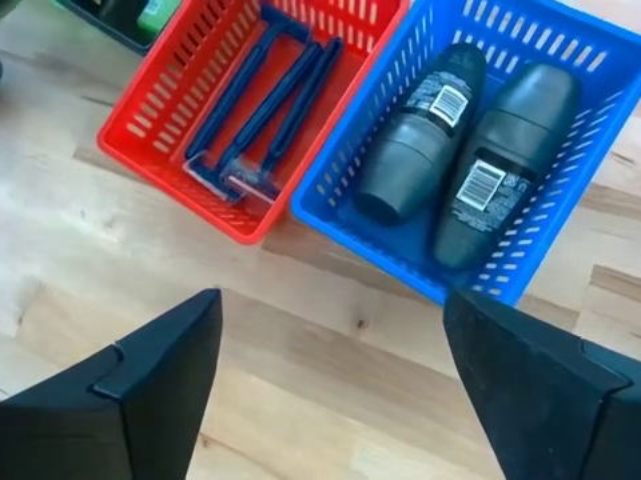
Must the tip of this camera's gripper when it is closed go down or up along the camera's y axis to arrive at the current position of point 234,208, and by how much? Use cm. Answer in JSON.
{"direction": "up", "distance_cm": 3.8}

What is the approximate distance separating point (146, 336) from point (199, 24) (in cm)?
23.1

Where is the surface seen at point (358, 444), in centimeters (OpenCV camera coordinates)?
(2.2, 11.9, 25.2)

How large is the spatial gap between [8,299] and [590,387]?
1.133 ft

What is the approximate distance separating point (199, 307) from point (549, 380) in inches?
2.69

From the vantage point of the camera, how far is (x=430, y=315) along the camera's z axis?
0.838 ft

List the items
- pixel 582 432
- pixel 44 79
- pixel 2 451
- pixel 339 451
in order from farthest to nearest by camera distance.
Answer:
1. pixel 44 79
2. pixel 339 451
3. pixel 582 432
4. pixel 2 451

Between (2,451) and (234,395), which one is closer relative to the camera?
(2,451)

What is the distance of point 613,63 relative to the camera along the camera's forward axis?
0.217 metres

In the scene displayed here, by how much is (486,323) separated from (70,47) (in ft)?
1.150

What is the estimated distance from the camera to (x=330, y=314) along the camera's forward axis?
0.864 feet

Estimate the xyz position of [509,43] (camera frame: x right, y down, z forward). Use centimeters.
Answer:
(10.3, -10.8, 24.1)

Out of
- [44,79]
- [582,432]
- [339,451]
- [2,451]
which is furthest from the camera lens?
[44,79]

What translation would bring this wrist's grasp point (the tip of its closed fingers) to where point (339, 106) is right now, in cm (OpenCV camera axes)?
(0.3, -8.5, 10.7)

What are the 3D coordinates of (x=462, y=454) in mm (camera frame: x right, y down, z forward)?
(79, 119, 243)

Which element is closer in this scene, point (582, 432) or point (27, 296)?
point (582, 432)

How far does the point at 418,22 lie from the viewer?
225 mm

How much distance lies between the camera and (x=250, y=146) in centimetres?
27.5

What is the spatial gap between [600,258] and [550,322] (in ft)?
0.148

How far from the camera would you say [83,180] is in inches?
11.71

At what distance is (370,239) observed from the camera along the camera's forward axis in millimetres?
261

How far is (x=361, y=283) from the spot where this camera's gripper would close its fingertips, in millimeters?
155

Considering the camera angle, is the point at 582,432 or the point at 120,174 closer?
the point at 582,432

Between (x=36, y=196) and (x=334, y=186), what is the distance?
218 mm

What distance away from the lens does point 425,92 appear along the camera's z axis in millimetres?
236

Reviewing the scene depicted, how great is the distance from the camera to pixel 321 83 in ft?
0.897

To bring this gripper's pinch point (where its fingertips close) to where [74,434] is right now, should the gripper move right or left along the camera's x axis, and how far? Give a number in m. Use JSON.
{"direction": "left", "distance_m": 0.034}
